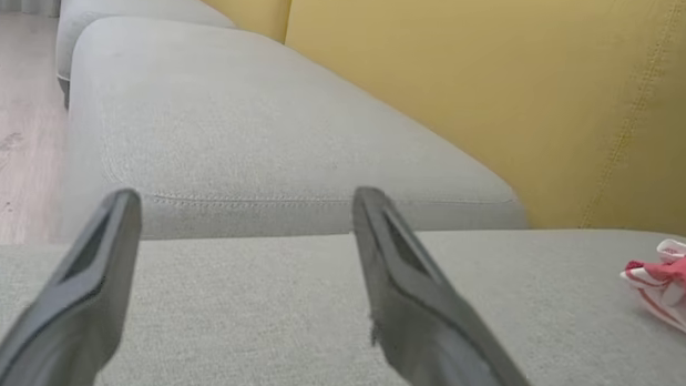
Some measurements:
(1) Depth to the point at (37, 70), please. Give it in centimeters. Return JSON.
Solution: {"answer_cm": 192.2}
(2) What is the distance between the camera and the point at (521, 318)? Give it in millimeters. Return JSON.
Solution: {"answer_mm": 368}
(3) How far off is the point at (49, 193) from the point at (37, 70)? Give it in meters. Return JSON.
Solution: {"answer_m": 1.083}
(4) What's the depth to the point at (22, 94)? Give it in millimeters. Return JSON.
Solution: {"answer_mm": 1651}
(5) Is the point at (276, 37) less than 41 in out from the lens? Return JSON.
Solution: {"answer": false}
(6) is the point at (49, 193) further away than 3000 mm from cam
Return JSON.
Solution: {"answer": false}
